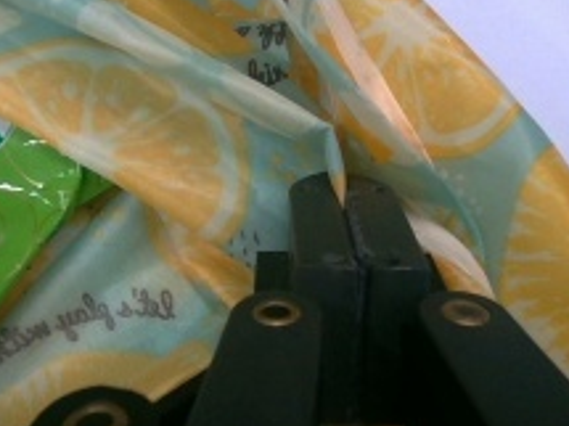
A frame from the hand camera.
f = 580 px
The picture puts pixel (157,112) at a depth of nine centimetres.
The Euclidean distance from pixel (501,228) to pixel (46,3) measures eight centimetres.
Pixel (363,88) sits nine centimetres from the camera.
